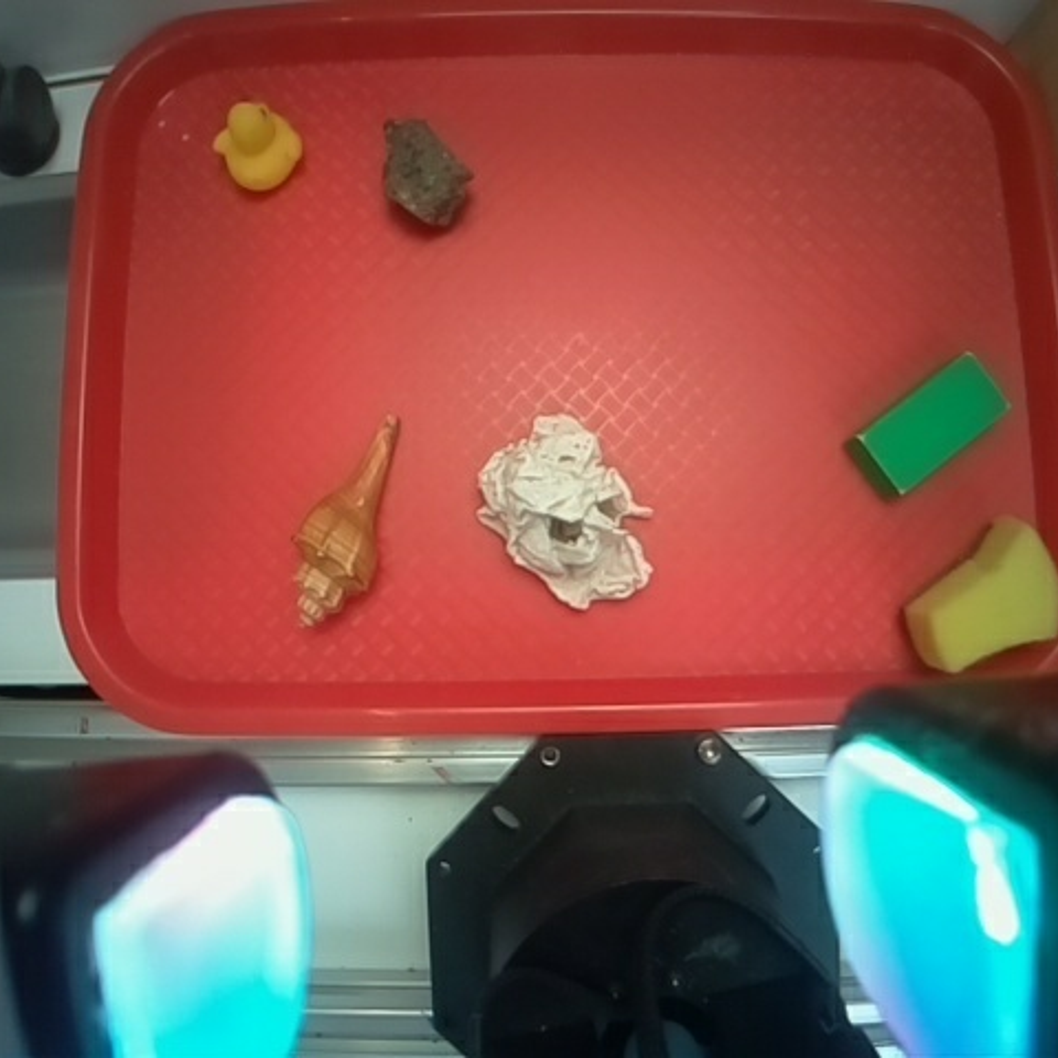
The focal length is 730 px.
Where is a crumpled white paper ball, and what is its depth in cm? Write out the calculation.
Location: (560, 512)
Endpoints: (513, 446), (630, 596)
Size in the image = sqrt((630 - 513)^2 + (596 - 446)^2) = 190 px
Physical size: about 7.4 cm
Distance = focal length * physical size / size in the image = 730 * 7.4 / 190 = 28.4 cm
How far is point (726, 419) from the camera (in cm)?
29.2
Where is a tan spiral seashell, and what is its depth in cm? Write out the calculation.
Location: (349, 532)
Endpoints: (309, 515), (376, 525)
Size in the image = sqrt((376 - 309)^2 + (525 - 515)^2) = 68 px
Physical size: about 2.6 cm
Distance = focal length * physical size / size in the image = 730 * 2.6 / 68 = 27.9 cm
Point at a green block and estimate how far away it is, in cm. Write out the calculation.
Location: (931, 422)
Endpoints: (865, 478), (993, 377)
Size in the image = sqrt((993 - 865)^2 + (478 - 377)^2) = 163 px
Physical size: about 6.7 cm
Distance = focal length * physical size / size in the image = 730 * 6.7 / 163 = 30.0 cm
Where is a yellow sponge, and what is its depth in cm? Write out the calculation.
Location: (986, 594)
Endpoints: (904, 621), (1056, 568)
Size in the image = sqrt((1056 - 904)^2 + (621 - 568)^2) = 161 px
Physical size: about 6.4 cm
Distance = focal length * physical size / size in the image = 730 * 6.4 / 161 = 29.0 cm
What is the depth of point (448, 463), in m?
0.29
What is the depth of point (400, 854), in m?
0.29
